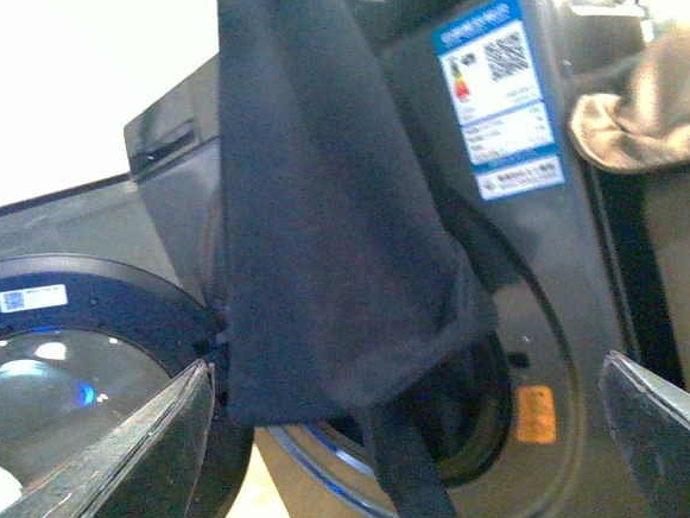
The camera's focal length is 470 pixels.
The photo places the hanging clothes at (333, 208) at a depth of 0.295 m.
Relative to the camera, pixel (316, 92) sits at a depth of 0.286 m.
The distance from the camera to the open porthole door at (58, 351) comes out to 0.596 m.
Measured from the camera, the machine at (557, 279) is 0.346 m away.
The estimated depth of pixel (386, 473) from the camera is 0.374 m.
